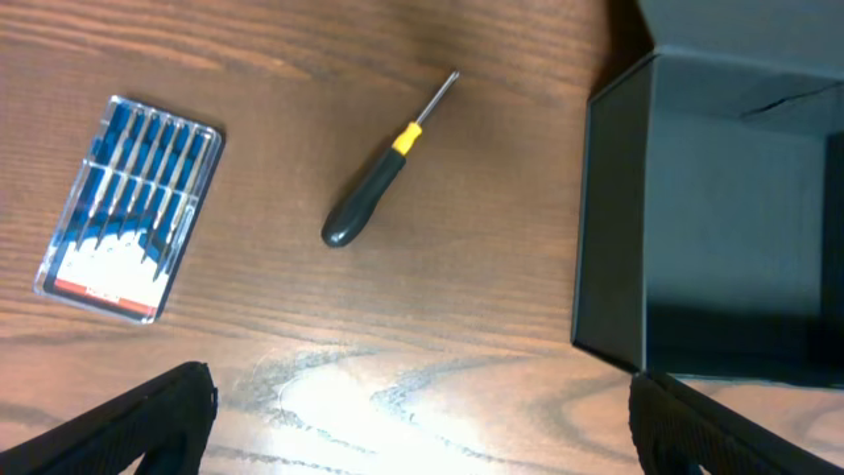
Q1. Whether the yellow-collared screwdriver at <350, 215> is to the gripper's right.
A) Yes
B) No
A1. B

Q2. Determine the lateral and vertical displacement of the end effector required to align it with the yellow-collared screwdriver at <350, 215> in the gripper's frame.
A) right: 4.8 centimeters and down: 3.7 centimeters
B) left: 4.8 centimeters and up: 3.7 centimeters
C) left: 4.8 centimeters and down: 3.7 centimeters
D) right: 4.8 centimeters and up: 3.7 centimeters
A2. C

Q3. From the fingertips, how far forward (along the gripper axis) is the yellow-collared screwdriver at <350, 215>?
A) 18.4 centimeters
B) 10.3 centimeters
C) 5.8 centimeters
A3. A

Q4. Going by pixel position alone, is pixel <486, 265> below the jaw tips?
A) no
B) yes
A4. A

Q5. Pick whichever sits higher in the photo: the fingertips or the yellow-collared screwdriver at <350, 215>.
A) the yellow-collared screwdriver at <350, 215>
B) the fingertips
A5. A

